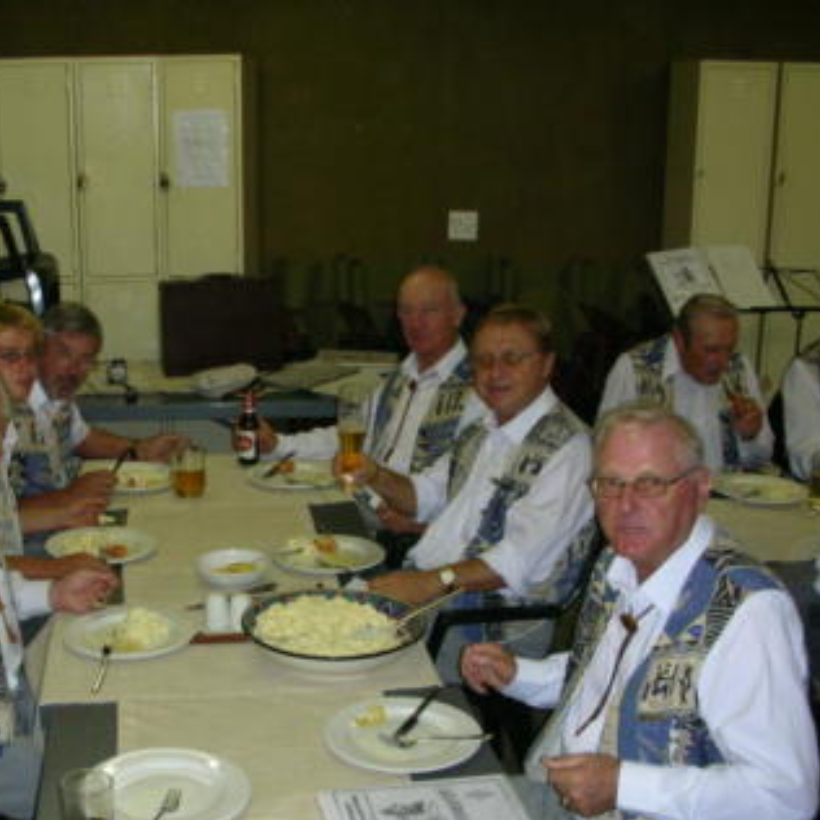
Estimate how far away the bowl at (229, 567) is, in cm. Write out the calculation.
Opposite edges: (197, 570), (269, 570)
True size ≈ 15.8 cm
Apparent size = 269 − 197 = 72 px
Focal length ≈ 1310 px
Distance from the camera = focal length × true size ÷ apparent size = 1310 × 15.8 ÷ 72 = 287.5 cm
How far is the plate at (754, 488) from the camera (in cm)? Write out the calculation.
Opposite edges: (712, 487), (808, 493)
True size ≈ 25.7 cm
Apparent size = √((808 − 712)² + (493 − 487)²) = 96 px
Distance from the camera = focal length × true size ÷ apparent size = 1310 × 25.7 ÷ 96 = 350.7 cm
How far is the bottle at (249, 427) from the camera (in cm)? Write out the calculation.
Opposite edges: (248, 390), (247, 466)
True size ≈ 21.7 cm
Apparent size = √((248 − 247)² + (466 − 390)²) = 76 px
Distance from the camera = focal length × true size ÷ apparent size = 1310 × 21.7 ÷ 76 = 374.0 cm
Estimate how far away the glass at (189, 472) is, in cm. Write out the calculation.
Opposite edges: (189, 447), (189, 498)
True size ≈ 13.7 cm
Apparent size = 498 − 447 = 51 px
Distance from the camera = focal length × true size ÷ apparent size = 1310 × 13.7 ÷ 51 = 351.9 cm
